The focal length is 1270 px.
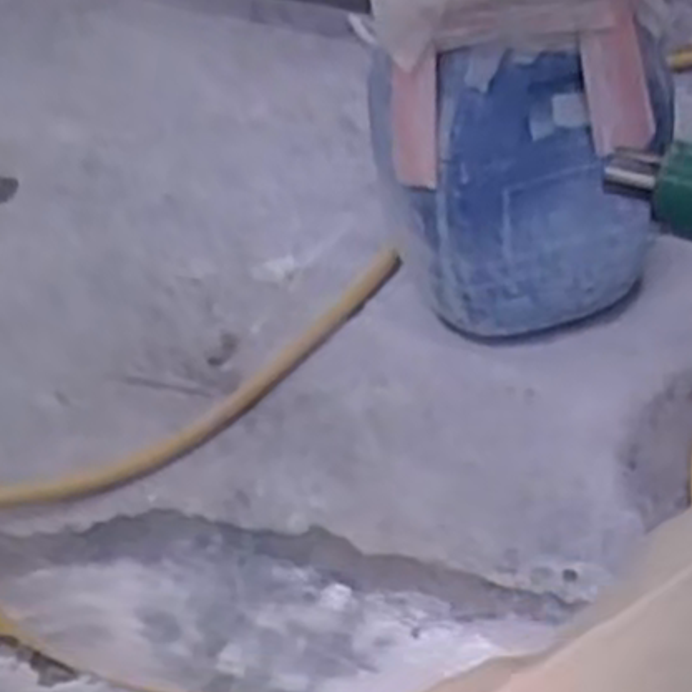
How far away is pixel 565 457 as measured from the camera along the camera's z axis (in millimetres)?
1742

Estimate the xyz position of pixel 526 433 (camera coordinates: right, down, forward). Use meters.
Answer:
(0.253, 0.123, 1.773)

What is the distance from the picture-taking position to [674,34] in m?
2.41

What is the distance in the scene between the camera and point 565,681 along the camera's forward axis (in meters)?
0.47

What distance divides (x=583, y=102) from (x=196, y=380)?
0.70m

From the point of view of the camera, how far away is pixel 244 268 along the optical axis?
2046 mm

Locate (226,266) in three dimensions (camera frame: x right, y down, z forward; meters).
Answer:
(-0.192, -0.129, 2.053)

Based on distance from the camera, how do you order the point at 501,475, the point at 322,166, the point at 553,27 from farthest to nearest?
the point at 322,166, the point at 501,475, the point at 553,27

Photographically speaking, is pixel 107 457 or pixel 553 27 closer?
pixel 553 27

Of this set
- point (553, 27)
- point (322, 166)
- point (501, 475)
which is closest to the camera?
point (553, 27)

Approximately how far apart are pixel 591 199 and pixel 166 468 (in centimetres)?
69.4

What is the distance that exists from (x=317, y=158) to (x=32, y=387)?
67.6 centimetres

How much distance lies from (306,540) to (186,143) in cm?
92.5

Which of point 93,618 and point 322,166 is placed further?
point 322,166

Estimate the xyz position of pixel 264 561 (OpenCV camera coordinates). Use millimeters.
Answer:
(-103, 274, 1634)

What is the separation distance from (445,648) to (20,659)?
22.35 inches

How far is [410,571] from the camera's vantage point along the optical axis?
63.28 inches

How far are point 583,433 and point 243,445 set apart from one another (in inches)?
18.62

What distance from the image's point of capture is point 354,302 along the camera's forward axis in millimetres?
1957

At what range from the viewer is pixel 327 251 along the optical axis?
2.03m

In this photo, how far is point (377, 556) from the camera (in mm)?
1618

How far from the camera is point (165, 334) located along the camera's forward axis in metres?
1.95

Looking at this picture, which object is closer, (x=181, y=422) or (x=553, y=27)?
(x=553, y=27)
